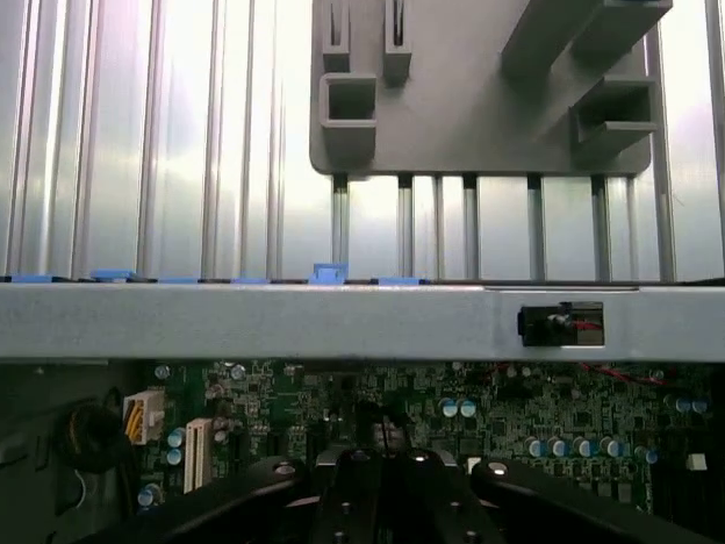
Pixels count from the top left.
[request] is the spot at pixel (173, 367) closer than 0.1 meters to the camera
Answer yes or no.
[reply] No.
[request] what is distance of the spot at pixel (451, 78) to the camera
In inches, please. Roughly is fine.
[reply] 11 inches.
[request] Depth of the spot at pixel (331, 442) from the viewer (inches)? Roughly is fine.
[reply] 10 inches.
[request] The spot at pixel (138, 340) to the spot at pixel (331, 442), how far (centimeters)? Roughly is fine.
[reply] 17 centimeters.
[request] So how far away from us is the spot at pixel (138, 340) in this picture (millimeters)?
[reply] 101 millimeters.
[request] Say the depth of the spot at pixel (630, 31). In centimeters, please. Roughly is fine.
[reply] 27 centimeters.
